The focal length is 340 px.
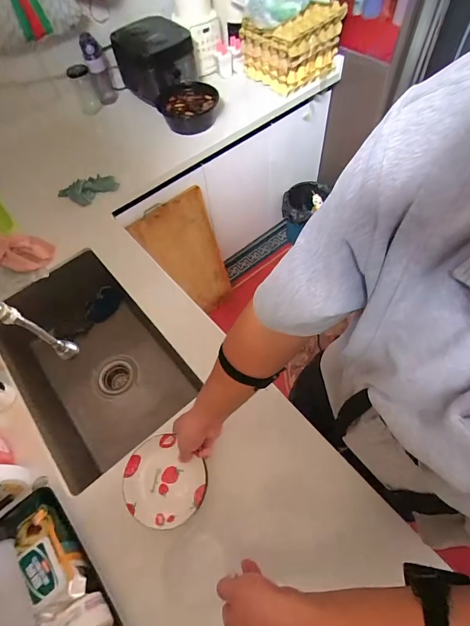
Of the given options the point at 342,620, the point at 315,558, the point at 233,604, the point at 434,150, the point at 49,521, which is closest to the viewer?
the point at 434,150

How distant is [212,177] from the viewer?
4.841 ft

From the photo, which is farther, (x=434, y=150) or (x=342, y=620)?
(x=342, y=620)

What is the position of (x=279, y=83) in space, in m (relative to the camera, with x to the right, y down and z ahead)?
(0.191, -0.988, 1.444)

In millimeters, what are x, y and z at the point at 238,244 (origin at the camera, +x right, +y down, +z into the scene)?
(21, -425, 2082)

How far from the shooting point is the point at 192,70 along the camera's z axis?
4.706 ft

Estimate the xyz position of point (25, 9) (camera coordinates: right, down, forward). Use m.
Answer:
(-0.670, -0.970, 1.069)

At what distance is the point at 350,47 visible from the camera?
1.467 metres

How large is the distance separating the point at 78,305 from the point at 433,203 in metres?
1.116

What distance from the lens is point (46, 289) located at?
41.46 inches

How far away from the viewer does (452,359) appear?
260 mm

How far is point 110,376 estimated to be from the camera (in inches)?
43.50

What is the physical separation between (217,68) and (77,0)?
23.58 inches

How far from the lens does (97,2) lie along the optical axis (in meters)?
1.194

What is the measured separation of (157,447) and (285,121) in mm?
1482

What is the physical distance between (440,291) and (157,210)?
3.925ft

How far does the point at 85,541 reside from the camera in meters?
0.686

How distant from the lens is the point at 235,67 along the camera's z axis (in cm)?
157.8

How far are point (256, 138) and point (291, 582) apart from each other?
1.567 metres

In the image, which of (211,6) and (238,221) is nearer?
(211,6)

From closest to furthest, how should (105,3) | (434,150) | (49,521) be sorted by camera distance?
(434,150)
(49,521)
(105,3)

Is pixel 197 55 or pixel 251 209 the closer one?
pixel 197 55

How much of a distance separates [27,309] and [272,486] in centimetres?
89.0
